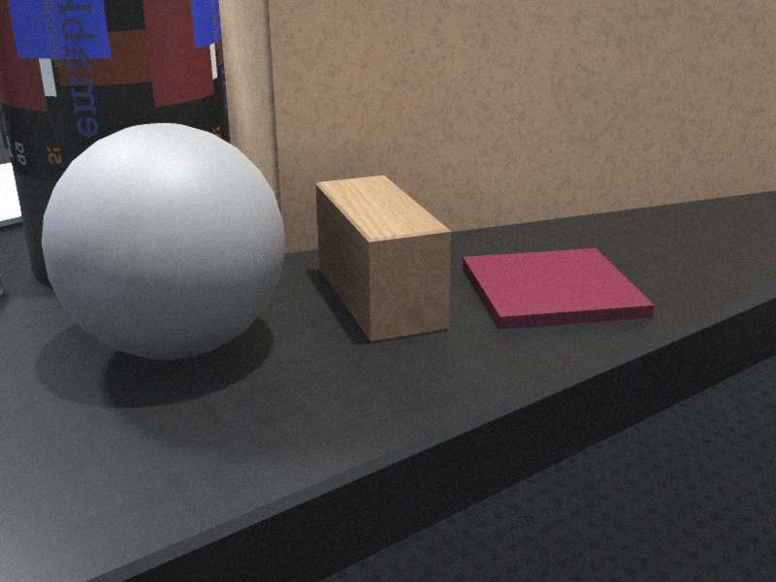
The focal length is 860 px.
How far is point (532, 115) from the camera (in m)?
0.339
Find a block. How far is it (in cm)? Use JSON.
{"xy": [384, 257], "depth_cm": 24.9}
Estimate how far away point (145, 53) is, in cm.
26.5
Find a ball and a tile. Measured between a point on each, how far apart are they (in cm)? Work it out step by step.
Ball: at (163, 241), depth ≈ 21.2 cm
Tile: at (554, 288), depth ≈ 28.5 cm
Gap in the image plane ≈ 11.2 cm
Depth gap = 28.5 - 21.2 = 7.3 cm
Straight-line distance = sqrt(gap in the image plane^2 + depth gap^2) = sqrt(11.2^2 + 7.3^2) = 13.4 cm
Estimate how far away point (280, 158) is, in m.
0.312
